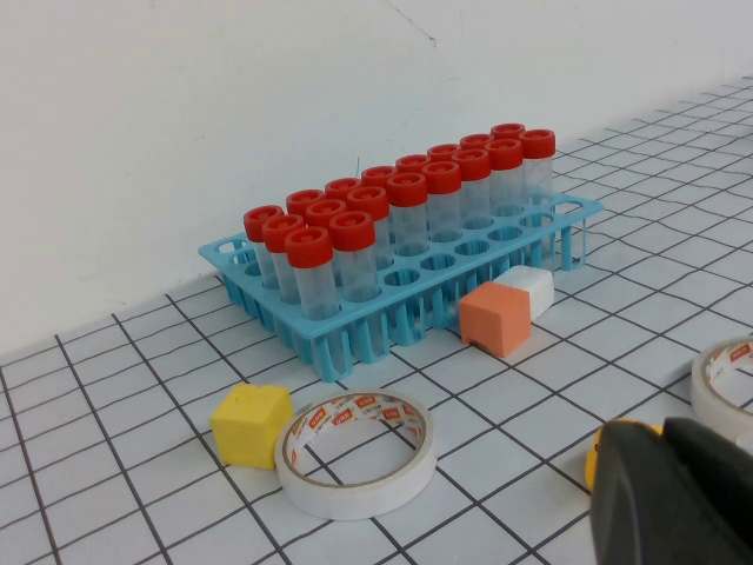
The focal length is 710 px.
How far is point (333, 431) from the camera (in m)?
0.45
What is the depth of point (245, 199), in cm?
69.1
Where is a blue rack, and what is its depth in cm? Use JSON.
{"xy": [425, 285], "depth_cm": 49.7}
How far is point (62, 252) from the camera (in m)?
0.61
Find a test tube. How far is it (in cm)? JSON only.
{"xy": [278, 226], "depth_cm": 48.4}
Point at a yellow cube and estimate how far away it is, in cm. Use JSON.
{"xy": [252, 414], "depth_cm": 41.4}
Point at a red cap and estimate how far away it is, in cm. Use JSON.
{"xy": [254, 218], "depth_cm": 51.1}
